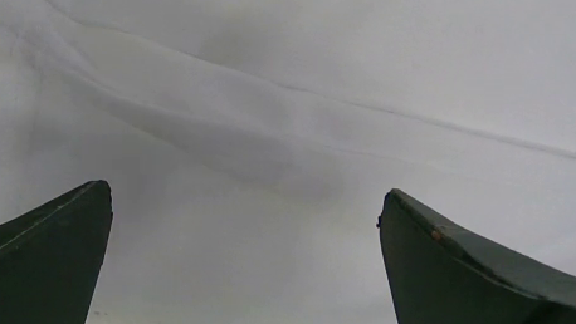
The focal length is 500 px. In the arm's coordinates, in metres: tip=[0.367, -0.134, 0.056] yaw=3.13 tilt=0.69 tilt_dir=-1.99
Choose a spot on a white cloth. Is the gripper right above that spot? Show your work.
White cloth: at (260, 30)
Going straight down, the gripper lands at: (214, 157)
Offset right in the picture ≈ 0.018 m
Offset up in the picture ≈ 0.047 m
Picture right, in the arm's axes = (cos(yaw), sin(yaw)) = (cos(3.13), sin(3.13)) = (-1.000, 0.012)
Picture up, in the arm's axes = (-sin(yaw), cos(yaw)) = (-0.012, -1.000)
Move = offset right * picture right + offset up * picture up = 0.018 * (-1.000, 0.012) + 0.047 * (-0.012, -1.000) = (-0.019, -0.047) m
Target = tip + move = (0.367, -0.134) + (-0.019, -0.047) = (0.348, -0.181) m
Distance to move = sqrt((-0.019)^2 + (-0.047)^2) = 0.051 m
Lined up (within 0.02 m)? 0.051 >= 0.02, so no
